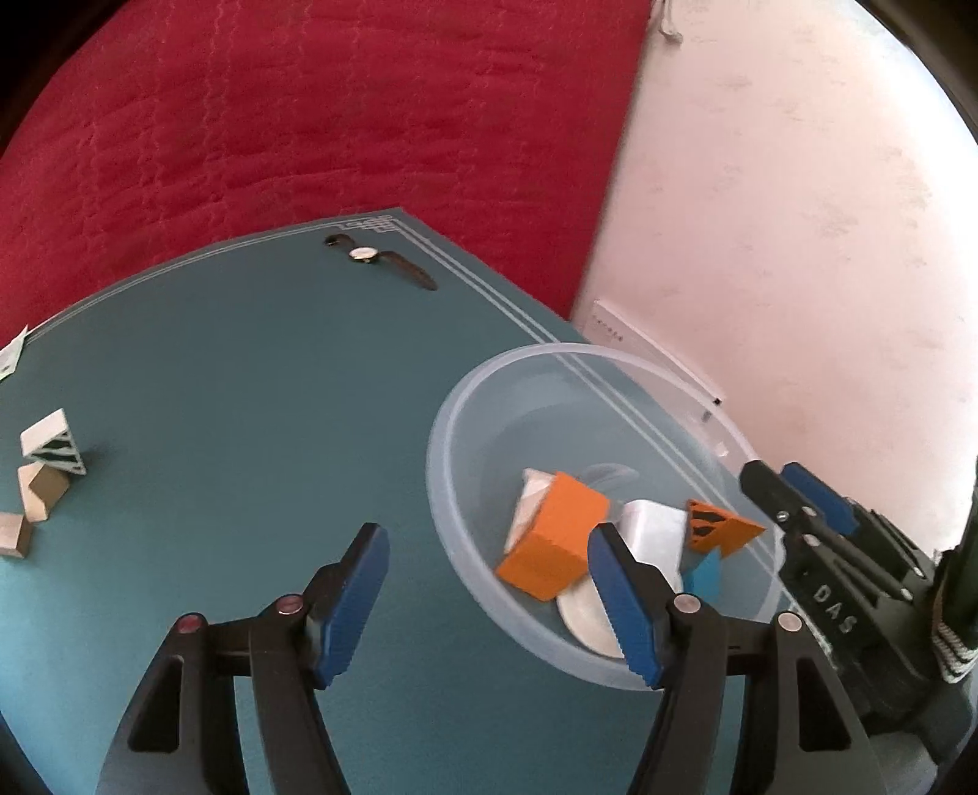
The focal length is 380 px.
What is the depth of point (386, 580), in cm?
16.4
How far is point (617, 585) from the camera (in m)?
0.085
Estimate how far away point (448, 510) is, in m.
0.157
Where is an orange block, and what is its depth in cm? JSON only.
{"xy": [548, 559], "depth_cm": 15.2}
